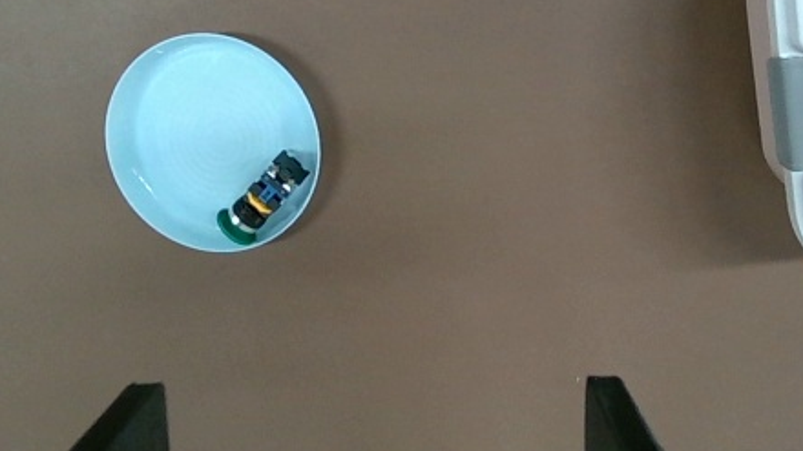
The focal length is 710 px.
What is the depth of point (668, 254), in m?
0.57
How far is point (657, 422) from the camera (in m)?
0.60
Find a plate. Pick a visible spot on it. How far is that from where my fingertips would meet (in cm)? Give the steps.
Where the fingertips would meet: at (381, 392), depth ≈ 16.4 cm
Plate: at (203, 112), depth ≈ 59.2 cm
Ahead = object depth - fingertip depth = 59.2 - 16.4 = 42.8 cm
Right of the fingertips ≈ -17.6 cm
Down from the fingertips ≈ -7.3 cm
Straight-line distance = √(ahead² + right² + down²) = √(42.8² + (-17.6)² + (-7.3)²) = 46.8 cm
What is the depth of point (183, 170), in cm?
60.5
